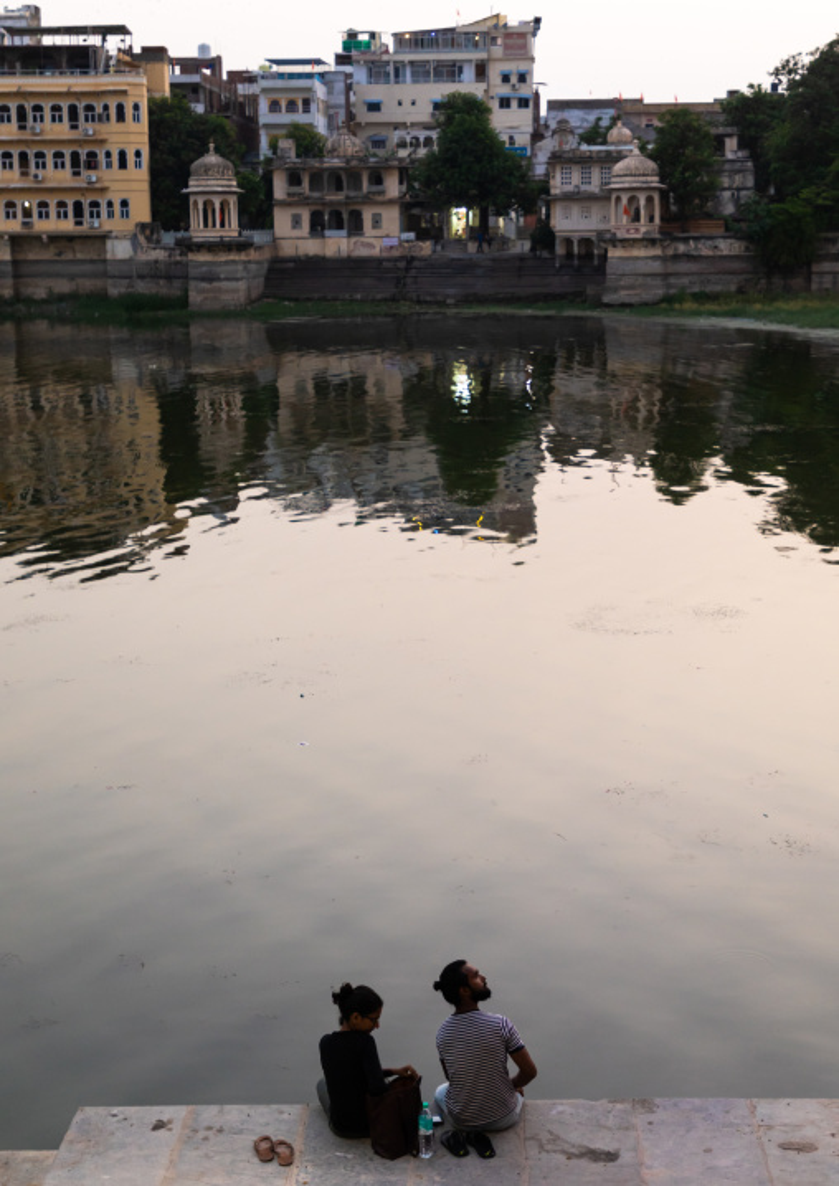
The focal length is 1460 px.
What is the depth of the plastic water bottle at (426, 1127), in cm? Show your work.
Edge pixels: (426, 1103), (425, 1159)
True size ≈ 25.0 cm
Size in the image = √((426 - 425)² + (1159 - 1103)²) = 56 px
Depth = focal length × true size / size in the image = 1460 × 25.0 / 56 = 651.8 cm
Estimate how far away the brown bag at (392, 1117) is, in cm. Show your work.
Edge pixels: (396, 1077), (396, 1160)
True size ≈ 36.7 cm
Size in the image = 1160 - 1077 = 83 px
Depth = focal length × true size / size in the image = 1460 × 36.7 / 83 = 645.6 cm
